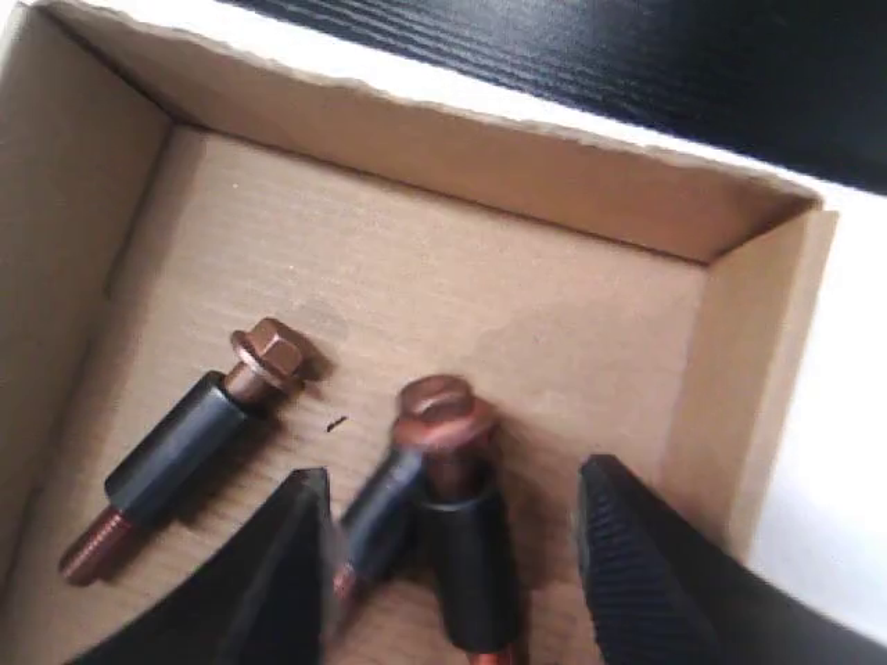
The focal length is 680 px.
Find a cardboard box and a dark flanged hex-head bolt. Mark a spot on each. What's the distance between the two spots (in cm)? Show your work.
Cardboard box: pixel (198, 187), depth ≈ 15.7 cm
Dark flanged hex-head bolt: pixel (146, 485), depth ≈ 13.8 cm
Offset in the image plane ≈ 6.4 cm
Depth offset = 15.7 - 13.8 = 1.9 cm
Straight-line distance = √(offset in the image plane² + depth offset²) = √(6.4² + 1.9²) = 6.7 cm
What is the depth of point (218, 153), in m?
0.158
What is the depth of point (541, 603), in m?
0.145
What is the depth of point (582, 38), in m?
0.159
